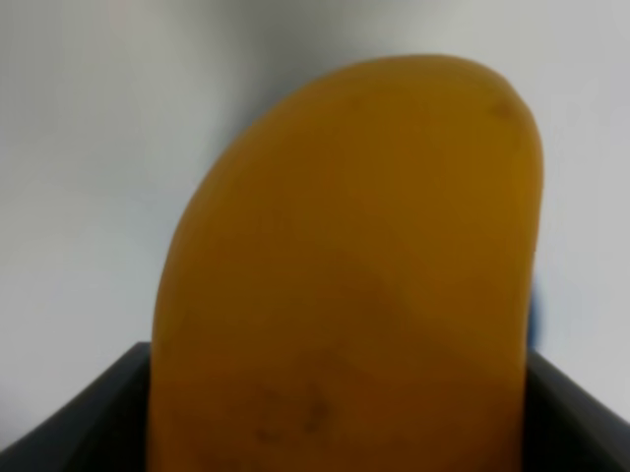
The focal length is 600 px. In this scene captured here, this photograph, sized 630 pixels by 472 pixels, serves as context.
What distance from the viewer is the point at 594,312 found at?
10.51 inches

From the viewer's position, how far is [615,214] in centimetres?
25.0

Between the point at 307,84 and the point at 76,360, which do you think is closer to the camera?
the point at 307,84

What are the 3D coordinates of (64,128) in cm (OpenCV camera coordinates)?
(-9.5, -4.1, 22.6)

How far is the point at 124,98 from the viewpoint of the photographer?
223mm

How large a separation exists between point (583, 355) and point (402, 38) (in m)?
0.166

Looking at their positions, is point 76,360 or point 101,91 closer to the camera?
point 101,91

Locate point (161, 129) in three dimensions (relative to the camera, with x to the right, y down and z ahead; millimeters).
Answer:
(-59, -41, 228)

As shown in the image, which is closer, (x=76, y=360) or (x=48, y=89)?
(x=48, y=89)

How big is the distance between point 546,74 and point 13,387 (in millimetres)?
262

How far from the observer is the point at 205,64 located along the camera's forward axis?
0.219 metres

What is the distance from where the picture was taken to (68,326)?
0.856 ft

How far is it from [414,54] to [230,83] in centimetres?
6.8

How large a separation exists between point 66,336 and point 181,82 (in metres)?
0.124

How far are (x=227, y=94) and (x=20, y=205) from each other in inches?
3.69

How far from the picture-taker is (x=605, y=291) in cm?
26.3

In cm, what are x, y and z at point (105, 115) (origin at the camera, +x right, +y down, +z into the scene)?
(-7.9, -4.5, 22.5)

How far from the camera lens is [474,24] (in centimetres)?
21.9

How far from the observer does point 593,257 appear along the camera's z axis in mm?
257

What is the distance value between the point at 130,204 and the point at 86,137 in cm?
3.0

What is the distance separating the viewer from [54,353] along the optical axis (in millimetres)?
266
